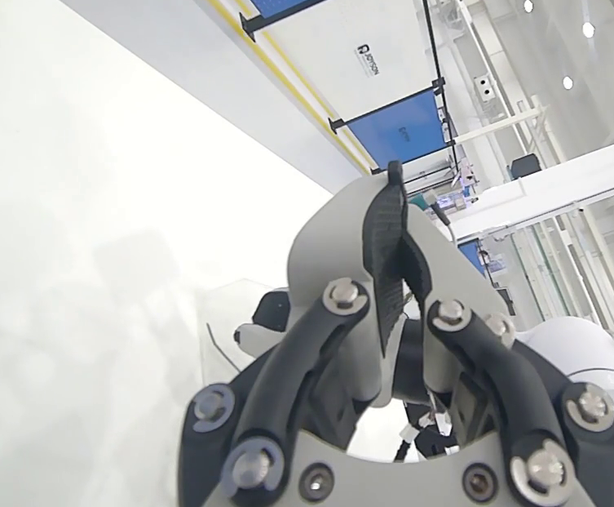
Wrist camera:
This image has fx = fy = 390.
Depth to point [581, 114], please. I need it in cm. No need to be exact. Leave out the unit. 432
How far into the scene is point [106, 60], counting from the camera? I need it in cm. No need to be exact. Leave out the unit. 33
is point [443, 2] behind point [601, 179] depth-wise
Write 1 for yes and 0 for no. 1
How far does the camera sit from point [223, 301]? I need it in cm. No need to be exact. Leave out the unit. 39
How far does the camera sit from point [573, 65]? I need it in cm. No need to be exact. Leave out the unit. 418
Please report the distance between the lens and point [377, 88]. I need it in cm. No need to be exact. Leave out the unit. 308
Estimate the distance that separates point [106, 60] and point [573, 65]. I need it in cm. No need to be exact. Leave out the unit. 570
